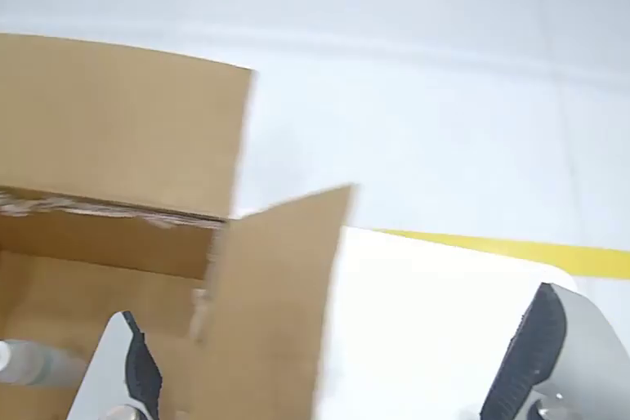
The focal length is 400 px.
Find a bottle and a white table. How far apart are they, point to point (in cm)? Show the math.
Bottle: pixel (11, 364), depth ≈ 29.5 cm
White table: pixel (408, 347), depth ≈ 43.7 cm
Offset across the image ≈ 32.6 cm
Depth offset = 43.7 - 29.5 = 14.2 cm
Total distance = √(offset across the image² + depth offset²) = √(32.6² + 14.2²) = 35.6 cm
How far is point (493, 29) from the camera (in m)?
1.41
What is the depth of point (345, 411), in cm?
41.1
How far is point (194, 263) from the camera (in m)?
0.39
